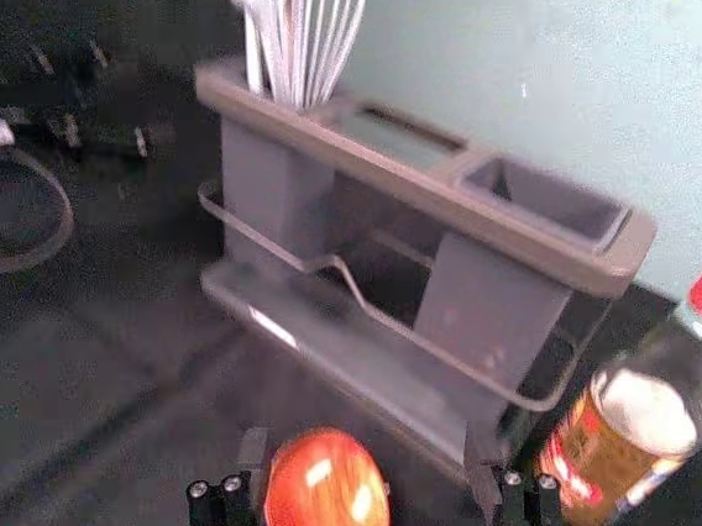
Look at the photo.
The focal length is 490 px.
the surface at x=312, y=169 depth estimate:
274 millimeters
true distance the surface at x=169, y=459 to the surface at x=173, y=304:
116 millimeters
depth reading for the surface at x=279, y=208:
282 millimeters
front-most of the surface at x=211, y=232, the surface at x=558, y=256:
the surface at x=558, y=256
